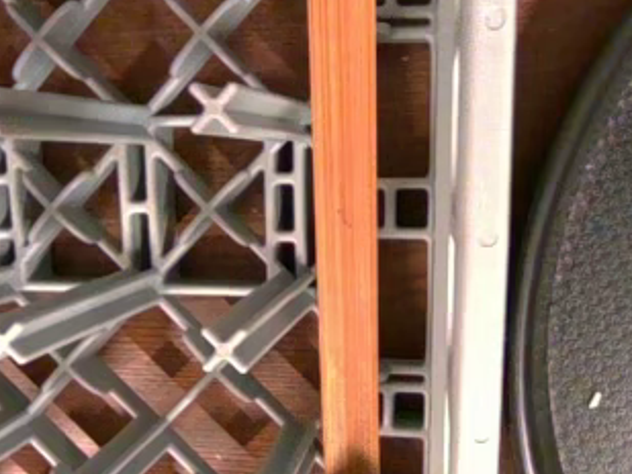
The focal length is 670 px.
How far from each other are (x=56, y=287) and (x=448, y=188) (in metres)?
0.16

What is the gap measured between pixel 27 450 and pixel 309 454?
0.403ft

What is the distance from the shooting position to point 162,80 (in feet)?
0.76

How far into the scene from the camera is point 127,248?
22.9 centimetres

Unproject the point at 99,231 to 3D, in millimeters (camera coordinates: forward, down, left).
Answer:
(233, -1, 74)

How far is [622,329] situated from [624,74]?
0.08 metres

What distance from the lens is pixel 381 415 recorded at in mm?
219

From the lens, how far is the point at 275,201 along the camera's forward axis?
217 mm

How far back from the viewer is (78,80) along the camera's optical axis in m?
0.23

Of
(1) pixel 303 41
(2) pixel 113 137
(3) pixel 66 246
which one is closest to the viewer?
(2) pixel 113 137

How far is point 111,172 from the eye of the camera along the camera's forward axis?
0.767 feet

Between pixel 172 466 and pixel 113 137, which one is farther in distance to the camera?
pixel 172 466

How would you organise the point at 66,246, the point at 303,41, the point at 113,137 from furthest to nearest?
the point at 66,246 → the point at 303,41 → the point at 113,137

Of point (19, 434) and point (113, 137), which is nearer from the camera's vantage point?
point (113, 137)

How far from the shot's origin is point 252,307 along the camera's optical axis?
0.551 feet

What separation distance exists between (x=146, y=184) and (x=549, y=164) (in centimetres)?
13.0

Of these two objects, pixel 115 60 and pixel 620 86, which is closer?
pixel 620 86

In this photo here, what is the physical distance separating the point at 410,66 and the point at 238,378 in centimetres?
11.7

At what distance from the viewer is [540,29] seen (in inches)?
8.35

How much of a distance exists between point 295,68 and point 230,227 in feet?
0.18

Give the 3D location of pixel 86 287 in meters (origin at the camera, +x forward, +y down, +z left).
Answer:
(0.195, 0.015, 0.066)

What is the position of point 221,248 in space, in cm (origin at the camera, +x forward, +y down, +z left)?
(23.0, 0.4, 3.2)

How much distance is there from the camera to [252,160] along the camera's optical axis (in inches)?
8.86
